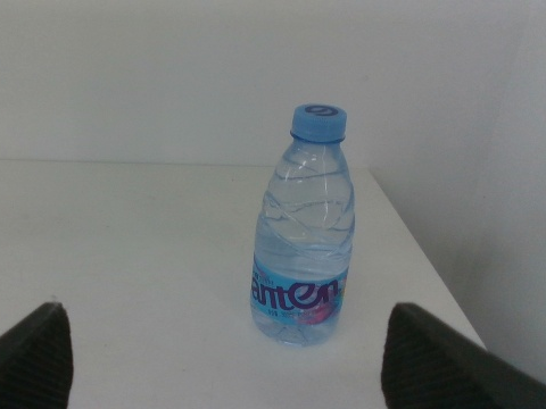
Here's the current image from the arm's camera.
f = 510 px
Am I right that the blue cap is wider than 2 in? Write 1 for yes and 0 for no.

0

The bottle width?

Best guess: 2.5 in.

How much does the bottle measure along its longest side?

Probably 6.7 in.

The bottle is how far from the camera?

About 12.8 in from the camera.

